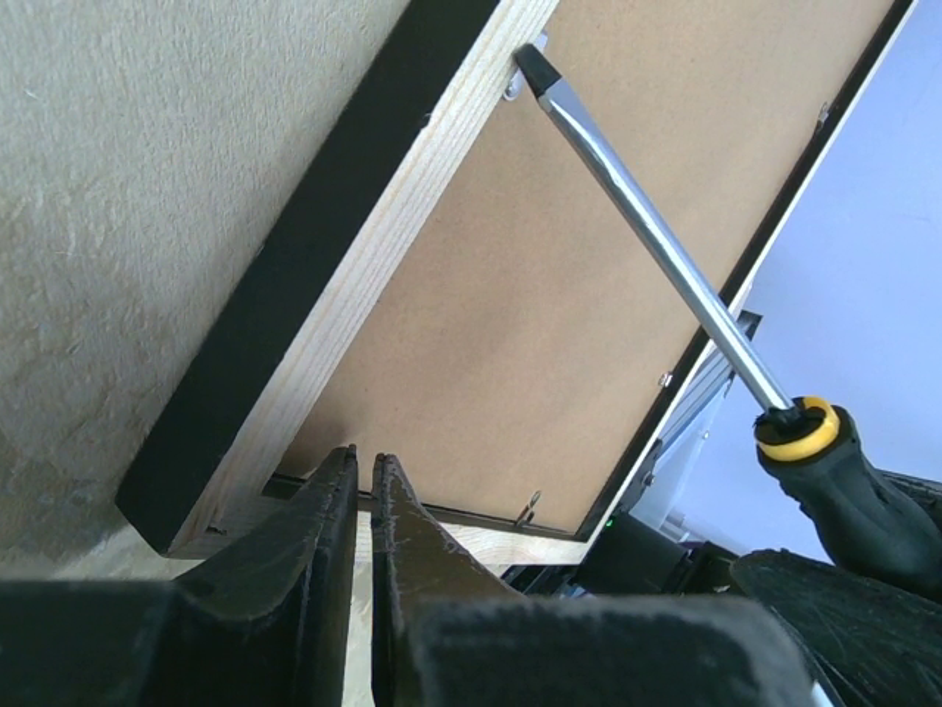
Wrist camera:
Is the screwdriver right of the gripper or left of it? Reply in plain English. Right.
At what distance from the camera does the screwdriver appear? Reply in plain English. Maybe 5.4 in.
